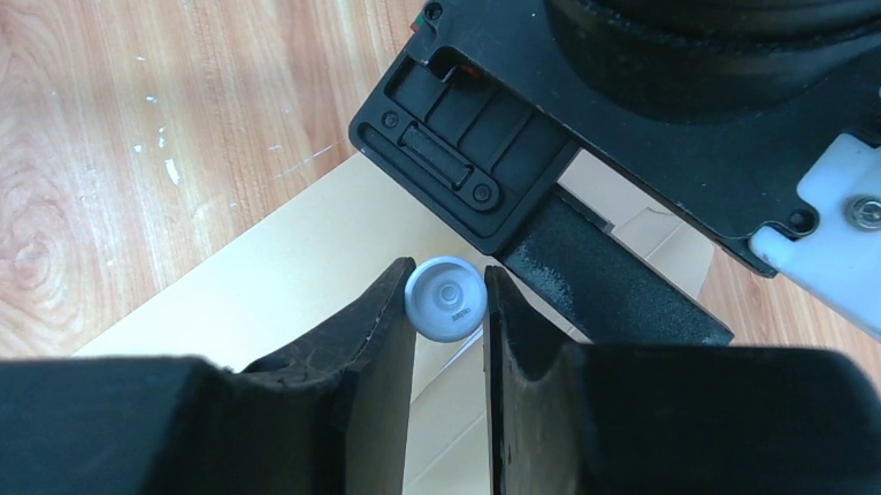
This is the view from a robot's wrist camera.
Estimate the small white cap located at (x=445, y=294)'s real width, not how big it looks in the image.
Roughly 19 millimetres
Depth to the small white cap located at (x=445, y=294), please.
Roughly 119 millimetres
